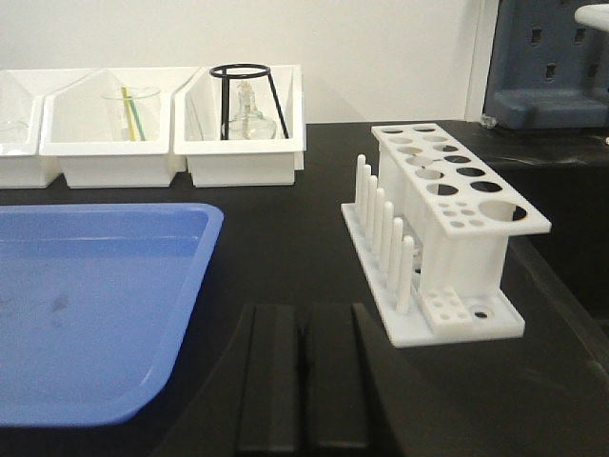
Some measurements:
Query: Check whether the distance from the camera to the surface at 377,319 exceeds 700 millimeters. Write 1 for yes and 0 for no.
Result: 0
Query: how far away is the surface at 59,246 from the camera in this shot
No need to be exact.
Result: Approximately 479 millimeters
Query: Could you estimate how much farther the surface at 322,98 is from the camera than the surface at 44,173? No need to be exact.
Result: Approximately 222 millimeters
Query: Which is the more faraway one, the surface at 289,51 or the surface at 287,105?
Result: The surface at 289,51
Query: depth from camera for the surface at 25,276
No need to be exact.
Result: Approximately 437 millimeters
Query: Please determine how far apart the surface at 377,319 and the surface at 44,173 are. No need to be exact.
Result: Approximately 473 millimeters
